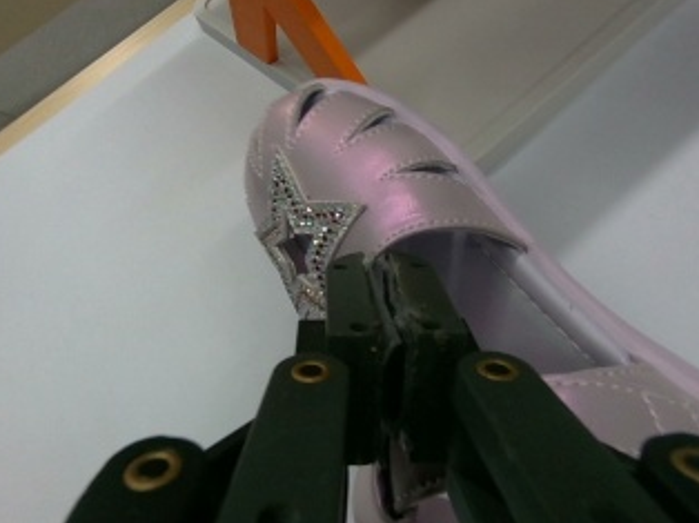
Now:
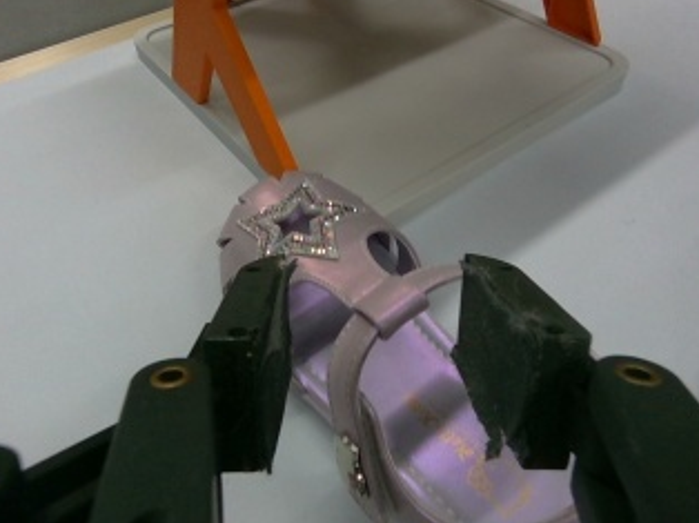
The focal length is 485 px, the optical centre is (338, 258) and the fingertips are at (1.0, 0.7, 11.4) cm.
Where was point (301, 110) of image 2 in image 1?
[379, 41]
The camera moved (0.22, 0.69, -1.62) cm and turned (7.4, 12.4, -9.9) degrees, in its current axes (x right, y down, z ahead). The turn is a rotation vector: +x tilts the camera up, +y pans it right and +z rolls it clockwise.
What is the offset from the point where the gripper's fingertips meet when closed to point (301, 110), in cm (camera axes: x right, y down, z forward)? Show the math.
Match in image 1: (379, 41)
Lens distortion: small
Corrected for the turn = (379, 41) rotated by (-7.4, -12.4, 9.9) degrees = (304, 114)
Parallax in y = 114 - 110 = 4 px, too small to triangulate
Depth by eye ~ 28.9 cm
Right of the camera = (x - centre x) * depth / focal length = (301 - 338) * 28.9 / 485 = -2.2 cm
Down from the camera = (y - centre y) * depth / focal length = (110 - 258) * 28.9 / 485 = -8.8 cm
From the fingertips = (right, down, depth) - fingertips = (-2.2, -8.8, 28.9) - (1.0, 0.7, 11.4) = (-3.2, -9.5, 17.5) cm
Between the fingers? no
